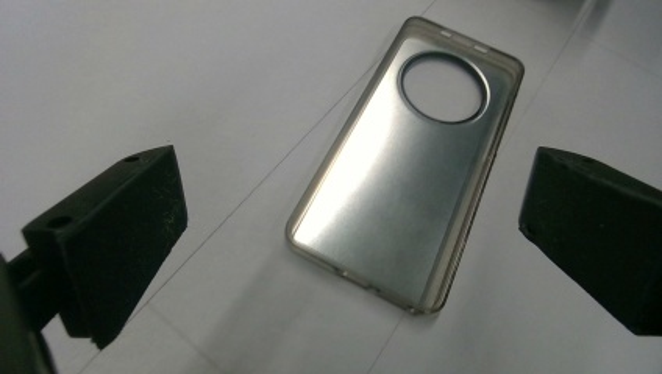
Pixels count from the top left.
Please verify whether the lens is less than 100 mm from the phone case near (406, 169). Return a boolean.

False

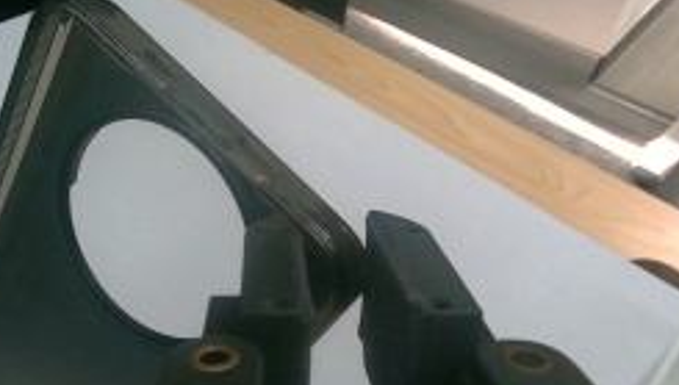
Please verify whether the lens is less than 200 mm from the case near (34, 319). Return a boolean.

True

